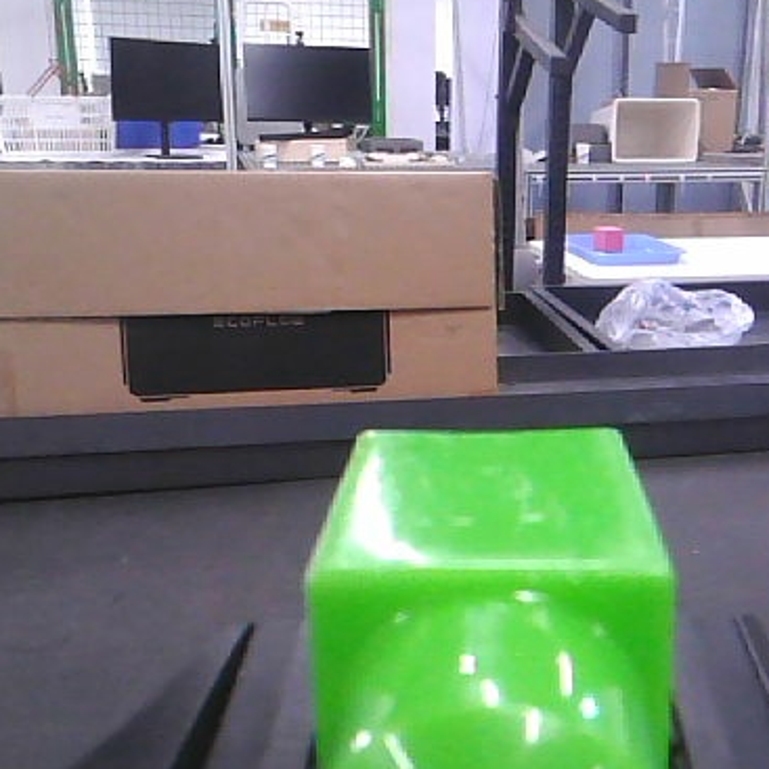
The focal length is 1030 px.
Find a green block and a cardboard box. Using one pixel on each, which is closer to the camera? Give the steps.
Green block: pixel (493, 524), depth ≈ 9.1 cm
Cardboard box: pixel (237, 250), depth ≈ 92.3 cm
Depths: 9.1 < 92.3
Answer: green block
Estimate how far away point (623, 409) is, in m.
1.017
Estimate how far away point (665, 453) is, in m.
1.038
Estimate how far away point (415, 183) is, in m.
0.949
